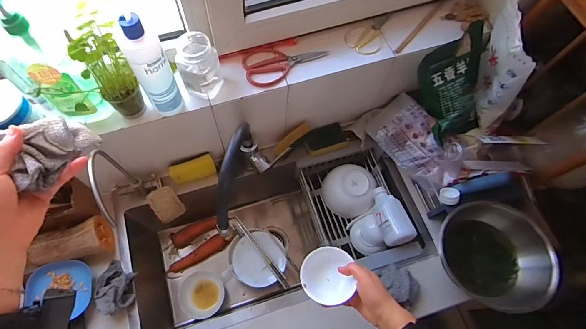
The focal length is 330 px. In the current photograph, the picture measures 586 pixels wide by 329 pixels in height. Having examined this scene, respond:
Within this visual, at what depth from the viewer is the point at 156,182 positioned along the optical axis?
793mm

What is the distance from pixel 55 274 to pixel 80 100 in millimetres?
431

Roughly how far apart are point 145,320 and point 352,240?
631mm

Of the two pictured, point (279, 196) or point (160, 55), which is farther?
point (279, 196)

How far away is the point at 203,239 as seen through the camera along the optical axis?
40.35 inches

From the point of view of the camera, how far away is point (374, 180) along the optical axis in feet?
3.10

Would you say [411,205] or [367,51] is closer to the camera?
[367,51]

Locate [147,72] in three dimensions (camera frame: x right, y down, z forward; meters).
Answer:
(-0.245, -0.154, 0.538)

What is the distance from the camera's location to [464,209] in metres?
0.78

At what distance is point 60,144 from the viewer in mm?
333

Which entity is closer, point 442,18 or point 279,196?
point 442,18

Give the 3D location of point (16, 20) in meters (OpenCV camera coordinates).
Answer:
(-0.406, -0.212, 0.457)

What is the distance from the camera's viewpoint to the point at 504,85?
0.72 meters

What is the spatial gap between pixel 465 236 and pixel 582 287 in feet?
2.61

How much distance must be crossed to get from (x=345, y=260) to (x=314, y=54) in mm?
449

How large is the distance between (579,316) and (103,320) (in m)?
1.56

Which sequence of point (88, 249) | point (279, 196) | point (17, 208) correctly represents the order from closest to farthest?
point (17, 208) < point (88, 249) < point (279, 196)

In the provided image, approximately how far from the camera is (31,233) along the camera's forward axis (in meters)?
0.31

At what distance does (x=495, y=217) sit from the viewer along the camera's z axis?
0.78 metres

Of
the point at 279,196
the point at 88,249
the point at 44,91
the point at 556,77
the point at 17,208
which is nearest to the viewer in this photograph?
the point at 17,208

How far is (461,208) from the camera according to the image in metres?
0.77

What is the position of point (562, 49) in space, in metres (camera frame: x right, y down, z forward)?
(0.555, -0.239, 0.729)
